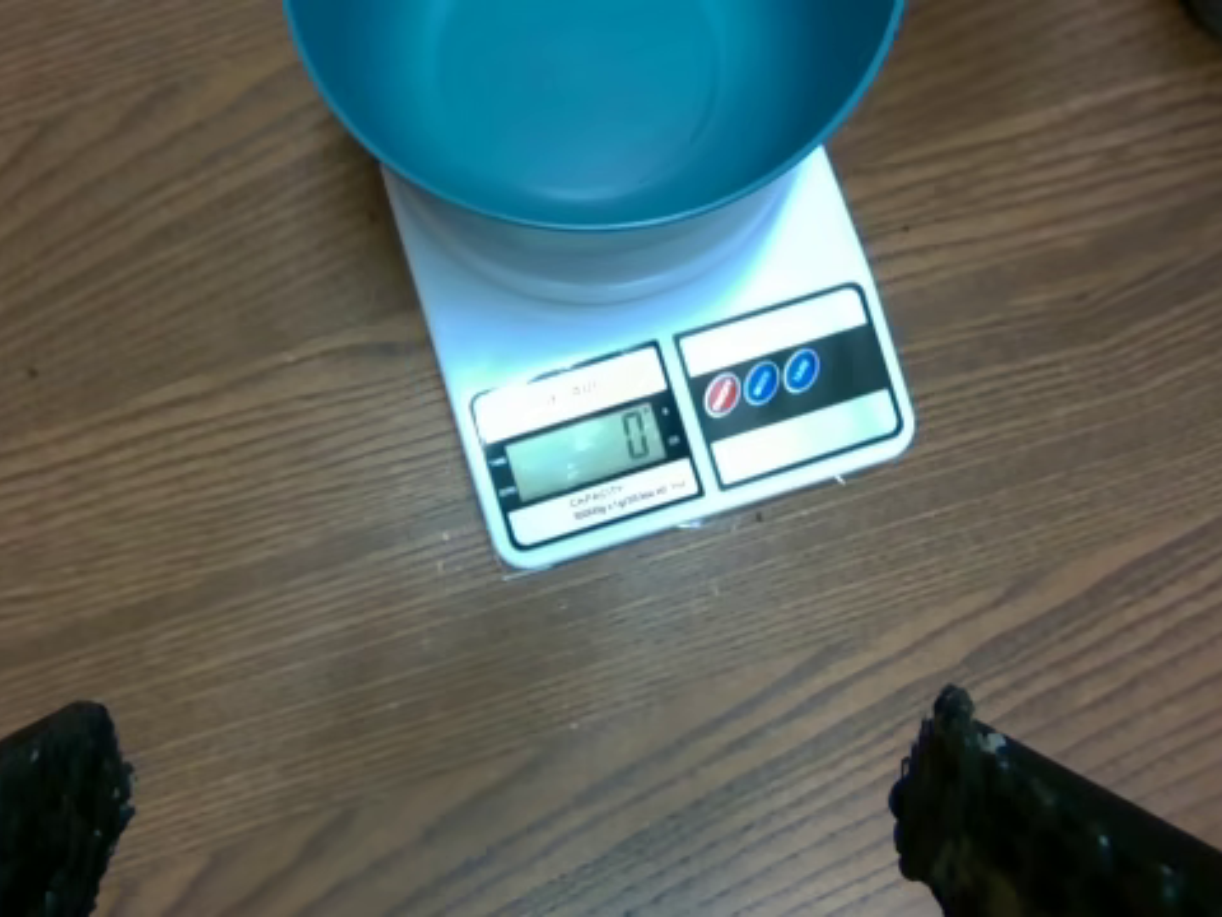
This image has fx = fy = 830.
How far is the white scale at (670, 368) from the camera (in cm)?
28.8
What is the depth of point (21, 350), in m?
0.308
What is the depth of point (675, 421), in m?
0.282
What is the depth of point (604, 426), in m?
0.283
